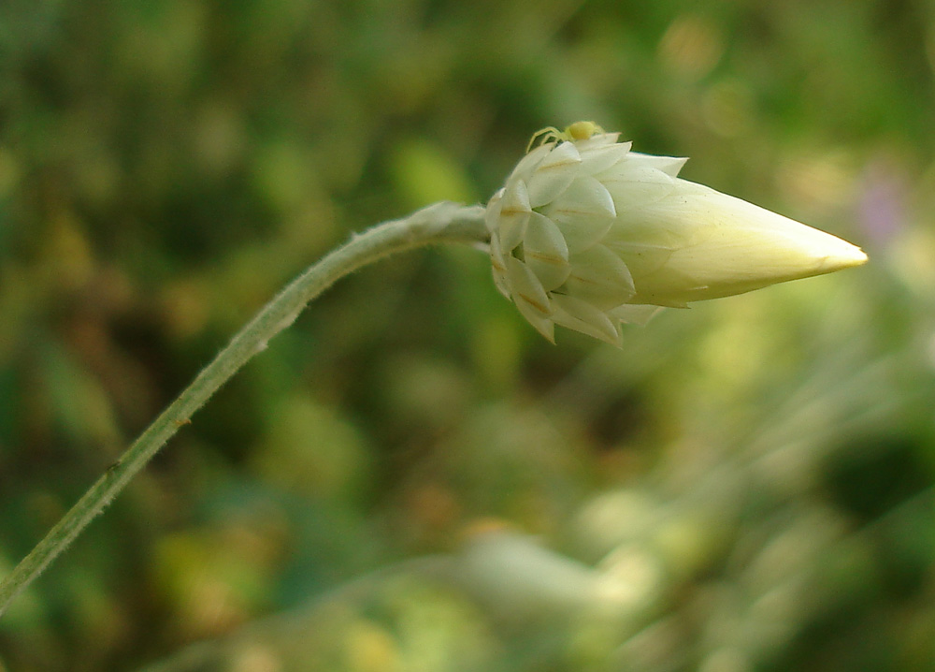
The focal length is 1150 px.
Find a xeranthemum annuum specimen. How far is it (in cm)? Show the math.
Position in the image: (634, 237)
Edge pixels: (485, 220), (864, 256)
Span in pixels = √((864 − 485)² + (256 − 220)²) = 381 px
Real span ≈ 2.1 cm
Depth = focal length × real span ÷ span in pixels = 1150 × 2.1 ÷ 381 = 6.3 cm
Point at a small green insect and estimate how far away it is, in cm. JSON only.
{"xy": [564, 135], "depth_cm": 6.9}
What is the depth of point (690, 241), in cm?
6.1
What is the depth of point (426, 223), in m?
0.065
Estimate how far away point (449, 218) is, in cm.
6.6
